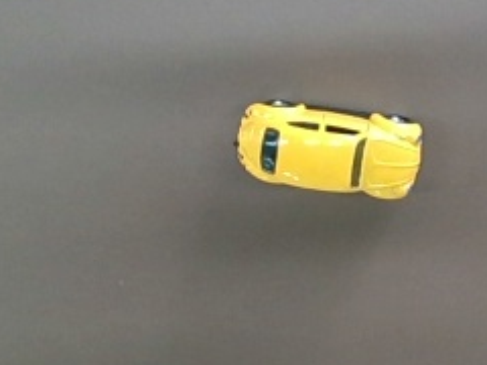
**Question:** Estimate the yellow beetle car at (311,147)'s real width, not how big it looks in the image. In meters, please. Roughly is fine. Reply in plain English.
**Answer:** From the image, the width of the yellow beetle car at (311,147) is estimated at 0.05 meters.

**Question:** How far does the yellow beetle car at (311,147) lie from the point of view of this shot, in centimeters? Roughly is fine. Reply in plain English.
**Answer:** The camera sees the yellow beetle car at (311,147) at a depth of 43 centimeters.

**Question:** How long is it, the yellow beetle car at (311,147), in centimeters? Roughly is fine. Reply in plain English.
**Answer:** A ruler laid along the yellow beetle car at (311,147) would read about 10 centimeters.

